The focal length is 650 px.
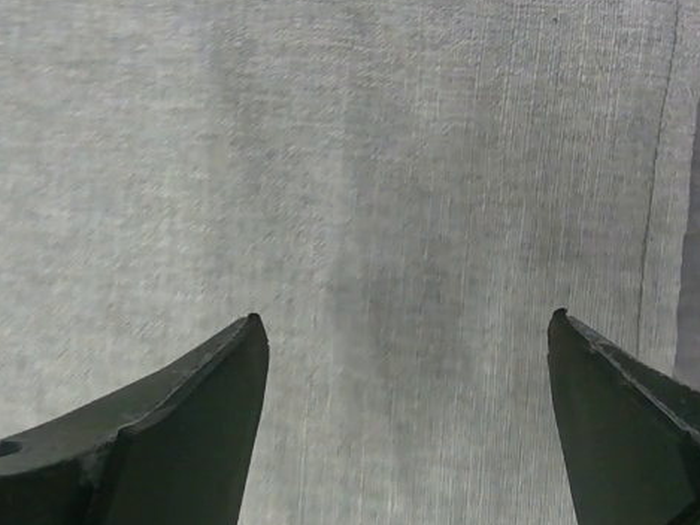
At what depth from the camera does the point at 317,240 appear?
18.2cm

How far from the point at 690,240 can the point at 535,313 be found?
0.04 metres

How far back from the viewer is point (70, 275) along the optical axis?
0.20 m

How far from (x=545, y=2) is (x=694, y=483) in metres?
0.14

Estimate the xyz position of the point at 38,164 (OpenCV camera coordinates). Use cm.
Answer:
(-9.1, -2.9, 19.9)

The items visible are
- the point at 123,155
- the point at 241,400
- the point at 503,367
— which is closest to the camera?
the point at 241,400

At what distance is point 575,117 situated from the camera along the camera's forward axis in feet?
0.54

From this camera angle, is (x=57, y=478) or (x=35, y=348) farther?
(x=35, y=348)

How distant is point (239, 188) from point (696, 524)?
14.5cm

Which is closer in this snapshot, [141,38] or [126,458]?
[126,458]

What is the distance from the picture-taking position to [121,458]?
7.8cm

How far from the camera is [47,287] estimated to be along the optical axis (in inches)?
7.92

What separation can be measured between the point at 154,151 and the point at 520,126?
0.340 feet

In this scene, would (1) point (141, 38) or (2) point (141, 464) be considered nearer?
(2) point (141, 464)

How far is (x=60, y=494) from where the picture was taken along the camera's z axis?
6.6cm

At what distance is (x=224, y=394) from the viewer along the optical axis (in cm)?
11.7

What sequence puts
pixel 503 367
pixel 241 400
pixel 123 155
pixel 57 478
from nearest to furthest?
pixel 57 478 → pixel 241 400 → pixel 503 367 → pixel 123 155

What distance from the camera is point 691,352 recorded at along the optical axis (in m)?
0.16

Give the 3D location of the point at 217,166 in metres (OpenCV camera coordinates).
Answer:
(-0.037, -0.027, 0.187)

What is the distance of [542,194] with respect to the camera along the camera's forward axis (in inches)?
6.60

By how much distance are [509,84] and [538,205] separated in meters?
0.03

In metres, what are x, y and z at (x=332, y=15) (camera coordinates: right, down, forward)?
(-0.005, -0.068, 0.177)
